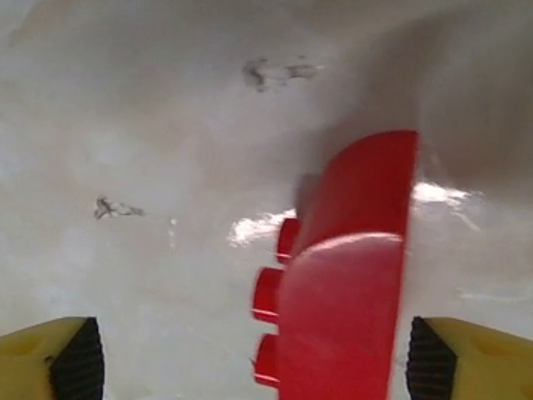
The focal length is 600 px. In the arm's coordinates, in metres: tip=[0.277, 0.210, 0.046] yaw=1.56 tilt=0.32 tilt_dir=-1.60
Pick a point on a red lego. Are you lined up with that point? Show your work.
Red lego: pixel (336, 282)
Going straight down, the gripper lands at: (270, 314)
Error right in the image ≈ 0.011 m
Error up in the image ≈ 0.011 m
Image right, in the arm's axes = (cos(yaw), sin(yaw)) = (cos(1.56), sin(1.56)) = (0.011, 1.000)
Image up, in the arm's axes = (-sin(yaw), cos(yaw)) = (-1.000, 0.011)
Move = error right * image right + error up * image up = 0.011 * (0.011, 1.000) + 0.011 * (-1.000, 0.011) = (-0.011, 0.011) m
Goal = tip + move = (0.277, 0.210) + (-0.011, 0.011) = (0.266, 0.221) m
Distance to move = sqrt((-0.011)^2 + 0.011^2) = 0.016 m
Lined up (within 0.02 m)? 0.016 < 0.02, so yes
